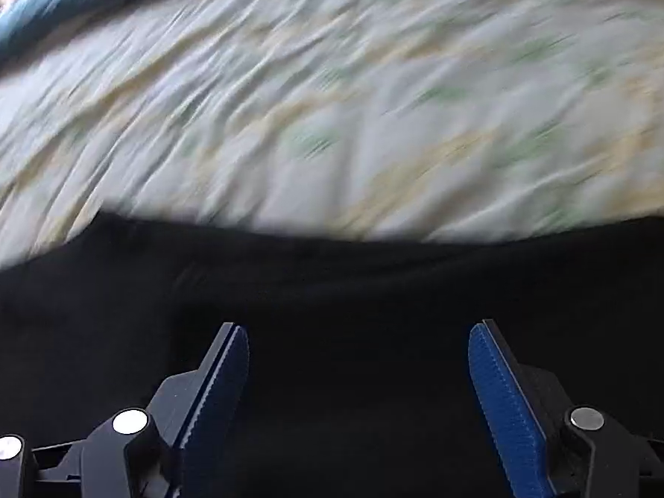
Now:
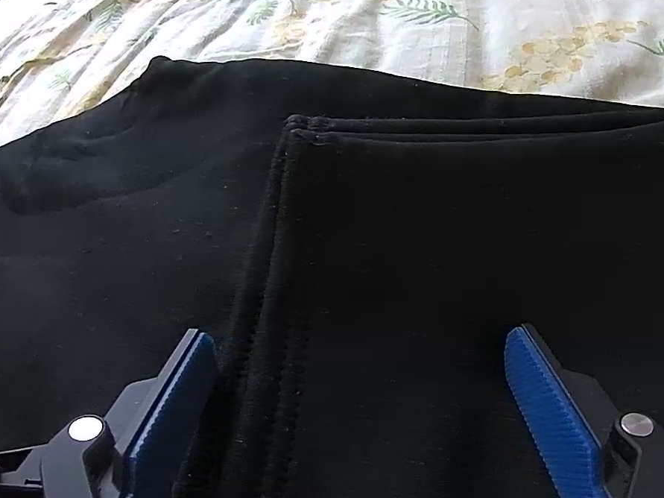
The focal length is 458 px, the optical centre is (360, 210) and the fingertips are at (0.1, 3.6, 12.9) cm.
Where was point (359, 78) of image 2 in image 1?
[230, 238]
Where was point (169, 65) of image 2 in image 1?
[110, 218]
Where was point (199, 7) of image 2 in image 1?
[145, 133]
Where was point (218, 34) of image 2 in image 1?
[155, 169]
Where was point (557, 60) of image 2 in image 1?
[402, 189]
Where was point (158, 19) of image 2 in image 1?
[114, 143]
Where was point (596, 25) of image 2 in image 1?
[451, 141]
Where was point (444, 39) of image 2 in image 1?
[317, 174]
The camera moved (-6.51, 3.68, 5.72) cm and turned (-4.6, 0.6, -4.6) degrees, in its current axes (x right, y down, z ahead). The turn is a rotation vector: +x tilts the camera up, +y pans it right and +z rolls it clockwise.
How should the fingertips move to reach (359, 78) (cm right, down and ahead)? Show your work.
In image 1: (230, 238)
Lens distortion: small
With the camera's turn undone = (230, 238) rotated by (4.6, -0.6, 4.6) degrees = (225, 191)
Shift in x = 225 − 359 = -134 px
Pixels from centre = 225 − 360 = -135 px
Depth = (focal length × move right − pixels from centre × move ahead) / shift = (458 × (-6.51) − (-135) × 5.72) / (-134) = (-2981.58 − (-772.2)) / (-134) = -2209.38 / (-134) = 16.5 cm
Right of the camera = (x − centre x) × depth / focal length = (359 − 360) × 16.5 / 458 = 0.0 cm
Down from the camera = (y − centre y) × depth / focal length = (78 − 210) × 16.5 / 458 = -4.8 cm
Offset = (right, down, depth) − fingertips = (0.0, -4.8, 16.5) − (0.1, 3.6, 12.9) = (-0.1, -8.4, 3.6) cm
Between the fingers? no
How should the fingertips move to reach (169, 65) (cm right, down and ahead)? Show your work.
In image 1: (110, 218)
Lens distortion: too large to triangulate
Estimated depth ≈ 20.2 cm
Right of the camera ≈ -9.3 cm
Down from the camera ≈ -7.1 cm
Offset = (right, down, depth) − fingertips = (-9.3, -7.1, 20.2) − (0.1, 3.6, 12.9) = (-9.4, -10.7, 7.3) cm
Between the fingers? no
